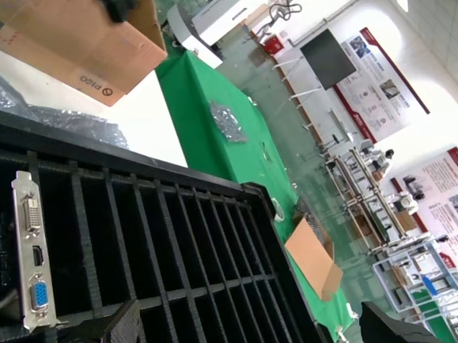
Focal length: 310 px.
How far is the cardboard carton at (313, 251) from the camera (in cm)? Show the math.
Actual size ≈ 28.6 cm
Edge pixels: (297, 226), (337, 288)
Size in the image = √((337 − 297)² + (288 − 226)²) = 74 px
Distance = focal length × actual size / size in the image = 310 × 28.6 / 74 = 119.8 cm
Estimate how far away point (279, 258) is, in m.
0.563
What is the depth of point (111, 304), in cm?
26.9
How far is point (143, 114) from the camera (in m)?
0.712
